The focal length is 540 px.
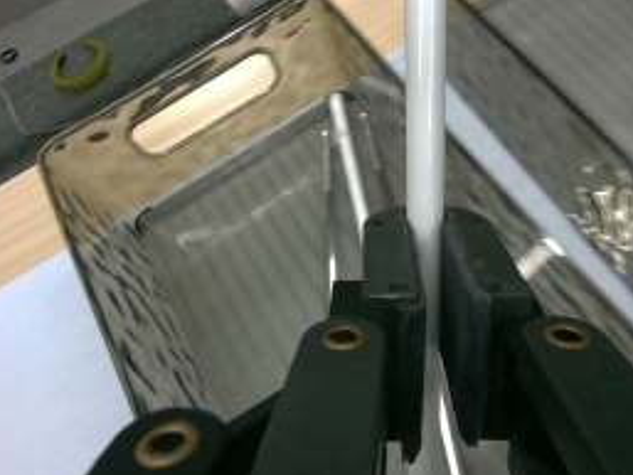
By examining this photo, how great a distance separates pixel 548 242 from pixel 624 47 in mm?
180

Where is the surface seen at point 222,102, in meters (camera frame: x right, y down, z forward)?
(-0.049, -0.073, 0.290)

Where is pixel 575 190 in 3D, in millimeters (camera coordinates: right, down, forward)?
(118, -21, 230)

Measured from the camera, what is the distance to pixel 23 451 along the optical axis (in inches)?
11.23

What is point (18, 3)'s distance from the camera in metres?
1.652

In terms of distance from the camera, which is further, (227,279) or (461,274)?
(227,279)

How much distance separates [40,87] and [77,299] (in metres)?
1.351

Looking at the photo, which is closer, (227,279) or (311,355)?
(311,355)

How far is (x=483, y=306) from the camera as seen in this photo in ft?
0.238

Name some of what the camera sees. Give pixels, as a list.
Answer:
- long white stick (424, 67)

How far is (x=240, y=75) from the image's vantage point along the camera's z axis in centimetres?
28.6

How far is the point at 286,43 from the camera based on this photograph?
276mm

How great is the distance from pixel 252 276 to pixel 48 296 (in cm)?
12.1

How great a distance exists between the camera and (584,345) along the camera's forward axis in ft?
0.212

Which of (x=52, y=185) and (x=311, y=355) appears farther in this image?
(x=52, y=185)

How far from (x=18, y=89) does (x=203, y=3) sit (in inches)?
20.90

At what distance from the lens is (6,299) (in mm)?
327

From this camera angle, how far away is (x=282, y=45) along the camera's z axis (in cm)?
27.8
